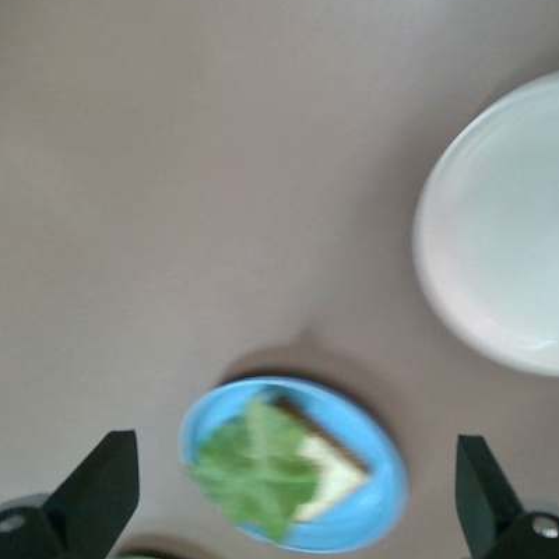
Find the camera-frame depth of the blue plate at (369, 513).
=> around 48.1 cm
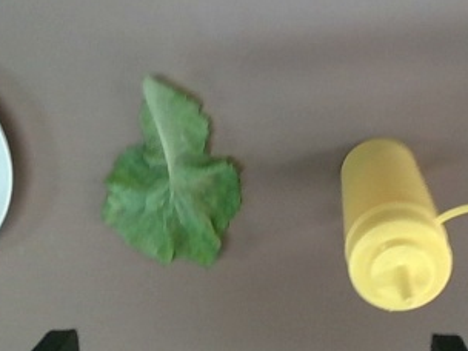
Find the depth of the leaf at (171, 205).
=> around 51.3 cm
